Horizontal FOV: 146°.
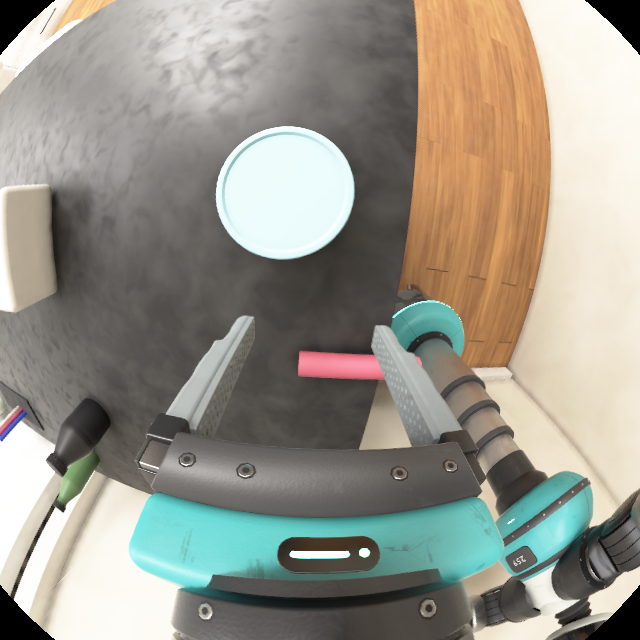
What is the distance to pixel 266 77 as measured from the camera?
0.16 meters

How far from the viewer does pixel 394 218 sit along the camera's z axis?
22.9 cm

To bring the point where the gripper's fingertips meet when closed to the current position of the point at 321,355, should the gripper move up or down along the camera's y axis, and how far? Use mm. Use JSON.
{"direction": "down", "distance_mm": 30}

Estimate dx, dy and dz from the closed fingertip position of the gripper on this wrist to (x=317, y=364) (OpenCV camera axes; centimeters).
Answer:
(0.1, 3.9, 9.3)

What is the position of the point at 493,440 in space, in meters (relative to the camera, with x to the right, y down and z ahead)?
(0.377, 0.262, 0.408)

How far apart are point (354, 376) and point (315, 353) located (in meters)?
0.05

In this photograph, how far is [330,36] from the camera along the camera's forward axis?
0.14m

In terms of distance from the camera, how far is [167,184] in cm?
20.4

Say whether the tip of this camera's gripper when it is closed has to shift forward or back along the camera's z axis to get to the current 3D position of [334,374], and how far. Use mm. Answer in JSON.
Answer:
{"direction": "forward", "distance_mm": 97}

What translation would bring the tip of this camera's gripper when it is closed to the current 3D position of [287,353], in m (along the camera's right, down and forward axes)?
(-0.034, 0.030, 0.115)

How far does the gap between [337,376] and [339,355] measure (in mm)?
23

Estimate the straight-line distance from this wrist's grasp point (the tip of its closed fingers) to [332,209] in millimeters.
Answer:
90

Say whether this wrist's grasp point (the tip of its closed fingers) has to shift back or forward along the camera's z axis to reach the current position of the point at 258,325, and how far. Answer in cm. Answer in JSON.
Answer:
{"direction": "forward", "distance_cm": 10.1}

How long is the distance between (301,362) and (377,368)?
8.3 cm

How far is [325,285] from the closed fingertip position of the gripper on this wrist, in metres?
0.10

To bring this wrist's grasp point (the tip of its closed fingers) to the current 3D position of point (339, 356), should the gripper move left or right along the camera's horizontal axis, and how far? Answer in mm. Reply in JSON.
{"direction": "right", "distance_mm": 25}

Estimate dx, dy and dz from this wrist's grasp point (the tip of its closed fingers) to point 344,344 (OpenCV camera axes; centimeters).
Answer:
(3.1, 1.9, 11.3)

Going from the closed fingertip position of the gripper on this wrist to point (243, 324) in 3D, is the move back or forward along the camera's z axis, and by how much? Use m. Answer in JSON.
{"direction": "back", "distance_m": 0.021}

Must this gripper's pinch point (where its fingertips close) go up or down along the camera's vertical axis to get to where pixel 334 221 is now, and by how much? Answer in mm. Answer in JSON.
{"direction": "up", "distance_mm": 81}

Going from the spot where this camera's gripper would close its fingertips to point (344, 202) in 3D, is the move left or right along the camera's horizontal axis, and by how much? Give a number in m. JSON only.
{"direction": "right", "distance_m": 0.022}
